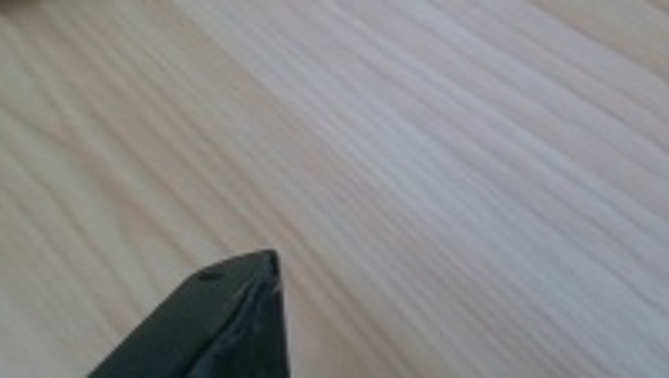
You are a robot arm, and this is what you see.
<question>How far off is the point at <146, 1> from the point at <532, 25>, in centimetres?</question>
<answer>9.3 centimetres.</answer>
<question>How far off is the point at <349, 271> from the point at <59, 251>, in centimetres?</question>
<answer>6.0 centimetres.</answer>
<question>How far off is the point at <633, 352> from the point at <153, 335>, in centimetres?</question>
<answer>9.4 centimetres.</answer>
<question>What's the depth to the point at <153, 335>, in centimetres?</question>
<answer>7.8 centimetres.</answer>
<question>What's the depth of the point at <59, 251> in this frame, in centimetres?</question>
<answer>16.3 centimetres.</answer>
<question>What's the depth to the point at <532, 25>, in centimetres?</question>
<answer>17.1 centimetres.</answer>
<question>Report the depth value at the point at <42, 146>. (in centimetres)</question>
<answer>17.6 centimetres.</answer>
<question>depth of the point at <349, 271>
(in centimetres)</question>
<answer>15.0 centimetres.</answer>
